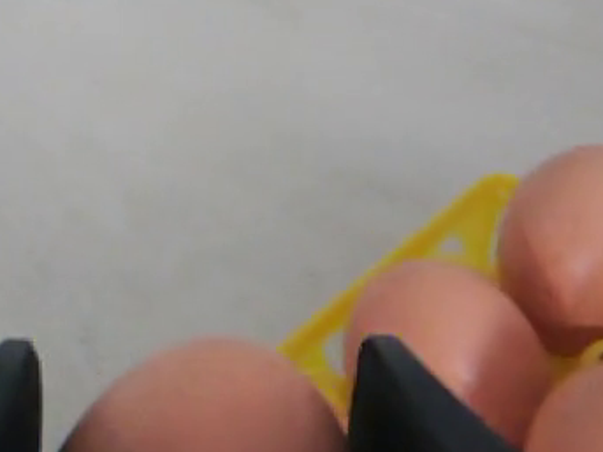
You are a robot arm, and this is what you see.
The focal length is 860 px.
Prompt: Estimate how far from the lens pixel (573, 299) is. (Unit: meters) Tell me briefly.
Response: Pixel (573, 299) appears at a camera distance of 0.210 m.

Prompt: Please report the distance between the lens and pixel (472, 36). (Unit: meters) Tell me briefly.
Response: The range from the camera to pixel (472, 36) is 0.411 m.

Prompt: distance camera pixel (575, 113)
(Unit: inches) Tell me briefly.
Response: Looking through the camera, pixel (575, 113) is about 13.8 in away.

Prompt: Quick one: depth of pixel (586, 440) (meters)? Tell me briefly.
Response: Pixel (586, 440) has a depth from the camera of 0.162 m.

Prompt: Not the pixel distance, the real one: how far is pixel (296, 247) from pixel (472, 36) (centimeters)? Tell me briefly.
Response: The actual distance between pixel (296, 247) and pixel (472, 36) is close to 14.9 cm.

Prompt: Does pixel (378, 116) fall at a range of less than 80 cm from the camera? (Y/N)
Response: Y

